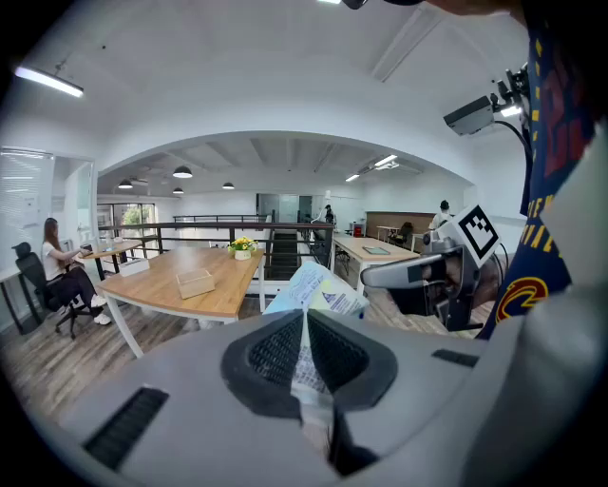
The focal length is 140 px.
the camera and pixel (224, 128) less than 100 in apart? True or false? True.
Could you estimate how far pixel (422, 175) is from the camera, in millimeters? 3534 mm.
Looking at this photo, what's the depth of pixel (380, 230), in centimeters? 549.3 cm.
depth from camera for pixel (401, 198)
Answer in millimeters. 4473 mm.
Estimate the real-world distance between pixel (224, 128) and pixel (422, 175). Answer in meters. 5.209 m.
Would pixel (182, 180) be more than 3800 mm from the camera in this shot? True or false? True.
